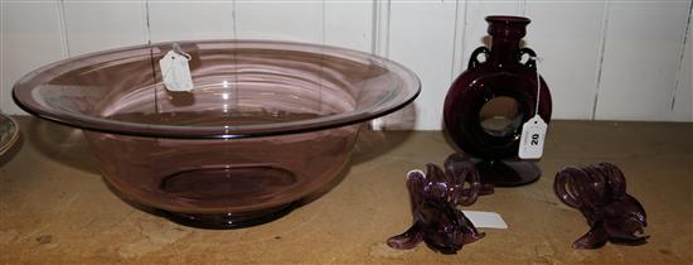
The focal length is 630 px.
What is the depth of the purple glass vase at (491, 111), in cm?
89.6
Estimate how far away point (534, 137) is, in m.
0.862
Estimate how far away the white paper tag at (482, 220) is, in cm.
78.8
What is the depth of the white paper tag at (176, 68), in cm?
93.9
